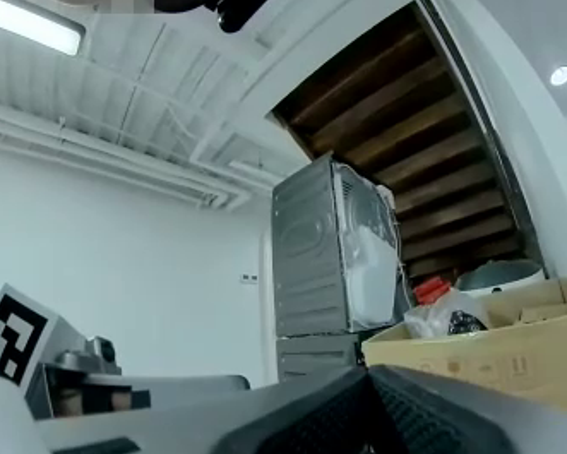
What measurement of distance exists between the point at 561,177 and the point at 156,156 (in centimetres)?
318.0

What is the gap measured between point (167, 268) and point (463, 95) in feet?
9.343

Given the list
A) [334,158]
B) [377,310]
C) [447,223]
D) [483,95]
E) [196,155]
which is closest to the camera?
[377,310]

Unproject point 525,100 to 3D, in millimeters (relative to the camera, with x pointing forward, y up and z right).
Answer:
(506, 407, 683)

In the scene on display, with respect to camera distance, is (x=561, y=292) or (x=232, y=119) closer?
(x=561, y=292)

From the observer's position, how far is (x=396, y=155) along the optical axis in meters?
1.839

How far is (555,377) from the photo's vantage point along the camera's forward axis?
222 mm

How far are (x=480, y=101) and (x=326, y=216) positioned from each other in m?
1.592

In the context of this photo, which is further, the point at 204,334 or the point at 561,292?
the point at 204,334

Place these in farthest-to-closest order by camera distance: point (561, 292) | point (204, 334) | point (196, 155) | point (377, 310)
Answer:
point (204, 334) > point (196, 155) > point (377, 310) > point (561, 292)

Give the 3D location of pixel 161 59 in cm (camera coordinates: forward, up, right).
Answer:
(170.4, 116.0, -92.3)

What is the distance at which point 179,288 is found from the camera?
254.4 cm

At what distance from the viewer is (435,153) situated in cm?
163.1

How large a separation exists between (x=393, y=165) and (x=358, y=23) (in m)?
1.100

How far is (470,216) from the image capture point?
1772mm

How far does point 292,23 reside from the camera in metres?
1.465

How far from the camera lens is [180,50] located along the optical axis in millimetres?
1656

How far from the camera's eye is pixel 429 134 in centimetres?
158.2

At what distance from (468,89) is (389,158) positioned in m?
0.782

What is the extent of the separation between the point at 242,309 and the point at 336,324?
201.1 centimetres

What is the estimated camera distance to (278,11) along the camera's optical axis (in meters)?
1.395

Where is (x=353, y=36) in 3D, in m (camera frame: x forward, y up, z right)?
(1.269, 1.097, 0.329)

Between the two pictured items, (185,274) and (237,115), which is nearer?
(237,115)
